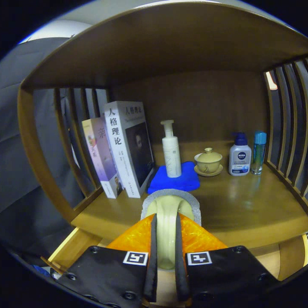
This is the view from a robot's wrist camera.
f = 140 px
- What distance is the folded blue cloth at pixel (174, 181) from the camera at (centimetres)?
- around 34.8 cm
- the surface at (216, 200) further than 70 cm from cam
Write 1 for yes and 0 for no.
- 0
- How far does the white pump bottle at pixel (171, 154) lie from the point of view of this shot (centimetres)?
- around 37.0 cm
- Check if the thicker white book at pixel (127, 145) is closer to camera than the surface at (235, 248). Write 1 for yes and 0 for no.
- 0
- What depth does the camera see the surface at (154, 146) at (centimetres)?
- around 48.2 cm
- How far does the thin lilac book at pixel (99, 156) sit from the white pump bottle at pixel (171, 154) (centimetres)?
- around 18.2 cm
